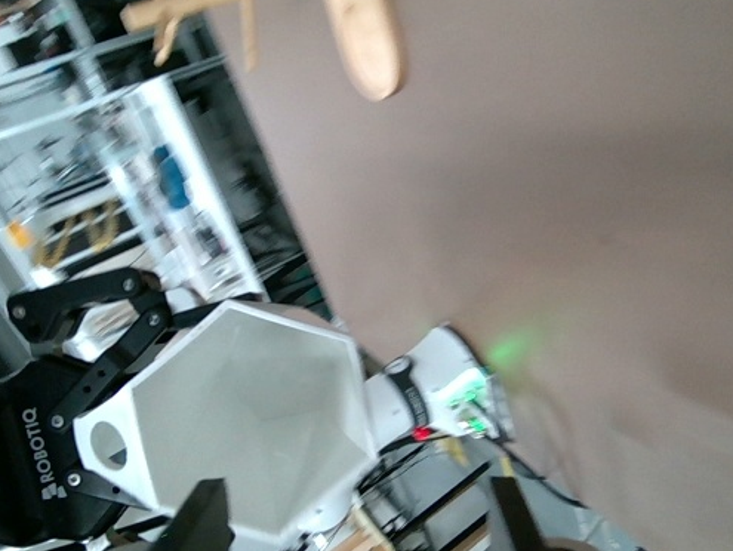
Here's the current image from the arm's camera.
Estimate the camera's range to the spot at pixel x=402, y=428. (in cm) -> 99.8
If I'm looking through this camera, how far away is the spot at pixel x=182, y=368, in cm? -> 22.4
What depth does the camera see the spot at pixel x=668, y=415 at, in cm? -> 64.7
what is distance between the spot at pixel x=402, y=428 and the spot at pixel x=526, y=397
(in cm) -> 22.2
